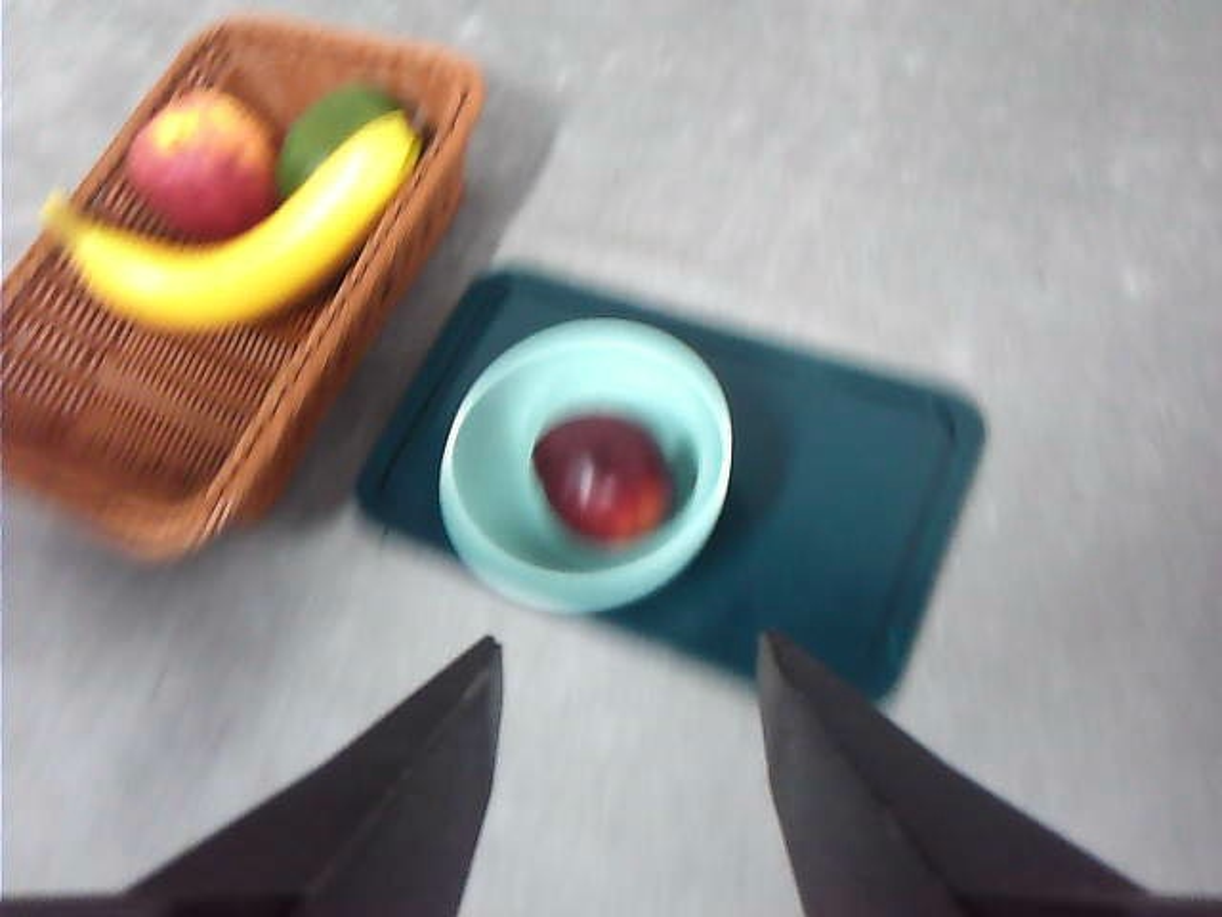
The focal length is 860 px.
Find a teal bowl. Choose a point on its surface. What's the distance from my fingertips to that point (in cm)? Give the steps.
Where the fingertips would meet: at (633, 662), depth: about 12.3 cm
Teal bowl: at (592, 363), depth: about 37.8 cm
Forward = object depth - fingertip depth = 37.8 - 12.3 = 25.5 cm
Right of the fingertips: about -1.6 cm
Down from the fingertips: about -7.0 cm
Distance = sqrt(forward^2 + right^2 + down^2) = sqrt(25.5^2 + (-1.6)^2 + (-7.0)^2) = 26.5 cm
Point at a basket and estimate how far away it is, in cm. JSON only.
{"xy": [167, 438], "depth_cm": 45.1}
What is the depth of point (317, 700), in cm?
39.1
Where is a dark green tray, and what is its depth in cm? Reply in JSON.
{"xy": [854, 459], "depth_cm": 38.9}
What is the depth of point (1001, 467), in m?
0.38
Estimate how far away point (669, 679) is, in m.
0.37
